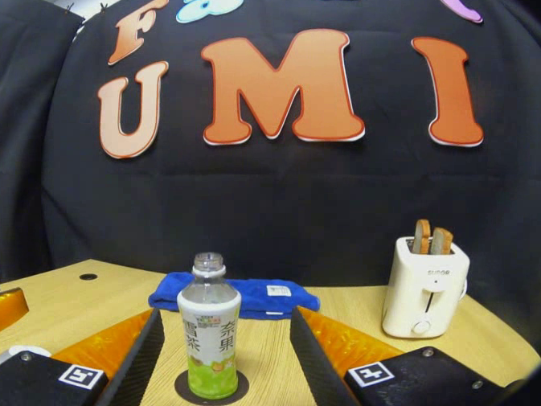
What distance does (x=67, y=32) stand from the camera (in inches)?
27.49

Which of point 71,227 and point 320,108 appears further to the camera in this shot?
point 71,227

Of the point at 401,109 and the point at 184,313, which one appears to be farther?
the point at 401,109

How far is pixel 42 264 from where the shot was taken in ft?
2.13

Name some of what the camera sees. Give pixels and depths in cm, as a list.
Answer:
- dark round coaster (185, 393): 19.6 cm
- white toaster (424, 290): 28.3 cm
- bottle (210, 338): 18.4 cm

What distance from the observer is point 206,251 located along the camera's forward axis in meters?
0.57

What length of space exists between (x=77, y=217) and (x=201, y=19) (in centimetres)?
78.4

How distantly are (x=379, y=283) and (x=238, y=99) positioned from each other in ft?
1.81

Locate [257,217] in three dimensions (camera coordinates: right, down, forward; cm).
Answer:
(-2.6, 3.4, 53.8)

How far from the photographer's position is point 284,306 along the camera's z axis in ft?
1.45

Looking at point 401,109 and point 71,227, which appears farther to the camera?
point 71,227

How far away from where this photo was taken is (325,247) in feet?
1.71

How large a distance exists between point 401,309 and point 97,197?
30.76 inches

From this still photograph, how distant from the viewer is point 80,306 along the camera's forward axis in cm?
36.6

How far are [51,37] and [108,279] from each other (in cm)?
127.3

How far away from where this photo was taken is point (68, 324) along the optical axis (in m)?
0.29

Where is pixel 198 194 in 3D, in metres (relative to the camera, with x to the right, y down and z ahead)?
(-0.158, -0.020, 0.559)

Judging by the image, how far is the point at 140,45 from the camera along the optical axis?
579mm
